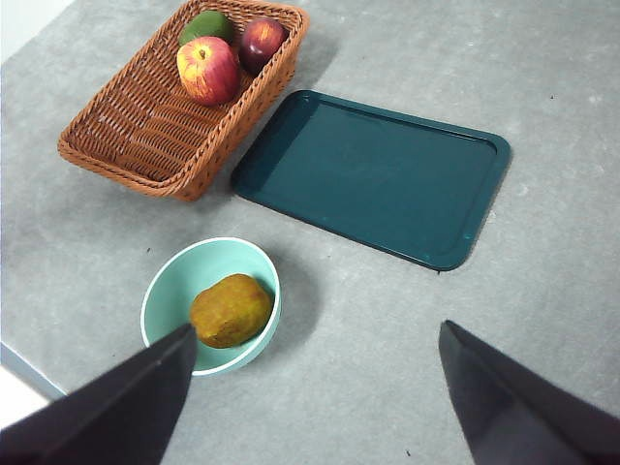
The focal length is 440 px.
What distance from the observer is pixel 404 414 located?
342 millimetres

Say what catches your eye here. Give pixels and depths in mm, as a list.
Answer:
- red-yellow apple [208, 71]: 491 mm
- brown wicker basket [165, 126]: 550 mm
- green fruit [208, 25]: 540 mm
- dark purple fruit [262, 40]: 503 mm
- teal-green bowl [163, 291]: 382 mm
- brown-tan fruit [231, 309]: 366 mm

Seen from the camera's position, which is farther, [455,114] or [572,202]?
[455,114]

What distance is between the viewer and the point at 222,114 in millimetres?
538

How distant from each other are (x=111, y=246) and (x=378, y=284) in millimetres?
296

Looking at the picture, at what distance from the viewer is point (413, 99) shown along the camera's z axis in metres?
0.504

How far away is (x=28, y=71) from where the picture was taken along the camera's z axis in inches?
27.44

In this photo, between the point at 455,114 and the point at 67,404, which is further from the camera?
the point at 455,114

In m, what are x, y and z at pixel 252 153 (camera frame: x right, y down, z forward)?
(-0.076, -0.090, 0.506)

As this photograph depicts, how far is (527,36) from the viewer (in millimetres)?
518

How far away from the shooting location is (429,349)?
362 millimetres

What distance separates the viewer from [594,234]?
0.384 meters

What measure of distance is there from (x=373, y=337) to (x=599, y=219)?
0.227m

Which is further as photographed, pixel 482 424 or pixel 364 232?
pixel 364 232

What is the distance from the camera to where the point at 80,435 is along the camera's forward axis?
0.238 ft

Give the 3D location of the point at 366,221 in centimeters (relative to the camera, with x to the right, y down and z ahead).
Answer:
(4.8, -1.0, 43.0)

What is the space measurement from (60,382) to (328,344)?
0.258 metres

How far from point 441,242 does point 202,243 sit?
217 mm
